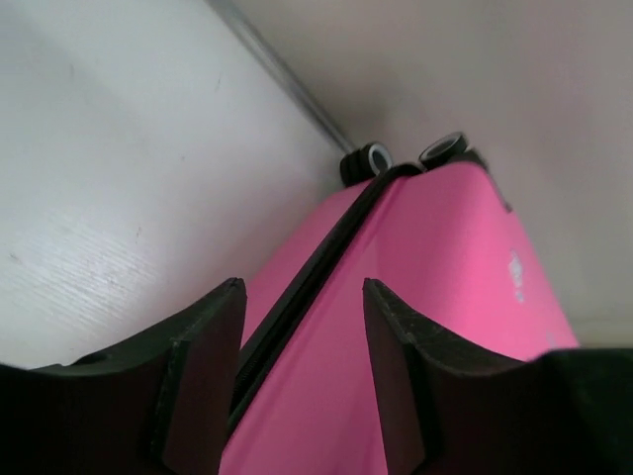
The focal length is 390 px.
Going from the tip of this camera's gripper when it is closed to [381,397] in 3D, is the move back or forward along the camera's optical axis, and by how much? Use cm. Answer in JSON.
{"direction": "back", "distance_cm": 4.4}

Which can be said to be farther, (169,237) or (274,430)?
(169,237)

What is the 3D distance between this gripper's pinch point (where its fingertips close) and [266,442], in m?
0.08

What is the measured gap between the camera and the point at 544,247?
628 millimetres

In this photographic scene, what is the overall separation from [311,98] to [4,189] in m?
0.34

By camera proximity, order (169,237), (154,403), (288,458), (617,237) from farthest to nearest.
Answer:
(617,237), (169,237), (288,458), (154,403)

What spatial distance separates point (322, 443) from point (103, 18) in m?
0.35

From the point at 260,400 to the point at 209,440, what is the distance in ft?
0.31

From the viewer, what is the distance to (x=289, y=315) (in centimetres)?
22.7

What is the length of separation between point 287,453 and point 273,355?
5.2 cm

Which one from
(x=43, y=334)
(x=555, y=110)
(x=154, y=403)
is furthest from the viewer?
(x=555, y=110)

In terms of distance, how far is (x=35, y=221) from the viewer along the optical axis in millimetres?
255

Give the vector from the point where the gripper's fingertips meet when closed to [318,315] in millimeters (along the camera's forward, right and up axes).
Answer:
(77, 6, -26)

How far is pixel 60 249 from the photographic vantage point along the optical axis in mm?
263

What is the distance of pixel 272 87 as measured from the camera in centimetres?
43.7

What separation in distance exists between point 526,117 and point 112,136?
427 millimetres

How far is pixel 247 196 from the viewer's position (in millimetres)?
388

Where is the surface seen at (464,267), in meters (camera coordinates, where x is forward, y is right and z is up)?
(0.244, 0.092, -0.016)

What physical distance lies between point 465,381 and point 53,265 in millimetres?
290

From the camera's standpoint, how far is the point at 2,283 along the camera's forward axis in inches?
9.36

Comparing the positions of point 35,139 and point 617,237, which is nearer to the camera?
point 35,139

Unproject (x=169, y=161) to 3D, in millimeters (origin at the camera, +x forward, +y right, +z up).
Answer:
(331, -129, 70)

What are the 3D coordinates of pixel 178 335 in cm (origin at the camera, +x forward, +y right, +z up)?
(8.9, -3.2, -2.1)

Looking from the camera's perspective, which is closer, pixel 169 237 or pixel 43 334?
pixel 43 334

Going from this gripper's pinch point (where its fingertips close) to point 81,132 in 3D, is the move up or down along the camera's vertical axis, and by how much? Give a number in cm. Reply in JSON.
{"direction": "up", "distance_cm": 9.9}

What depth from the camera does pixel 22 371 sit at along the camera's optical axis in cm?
4.1

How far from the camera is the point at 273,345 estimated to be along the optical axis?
0.21 meters
